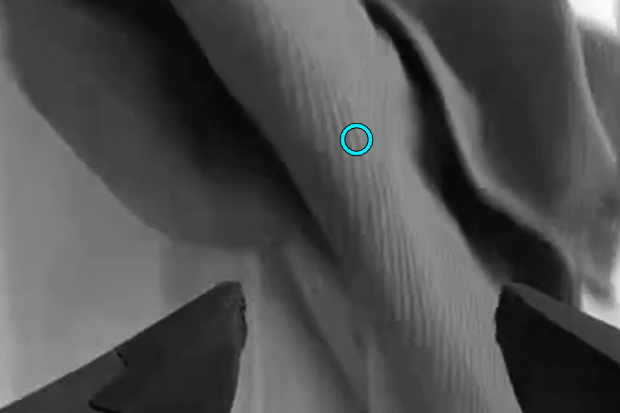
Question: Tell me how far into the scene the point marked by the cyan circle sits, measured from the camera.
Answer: 0.161 m

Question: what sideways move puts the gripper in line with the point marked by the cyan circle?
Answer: left: 0.005 m

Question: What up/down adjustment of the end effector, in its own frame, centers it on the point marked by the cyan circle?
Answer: up: 0.022 m

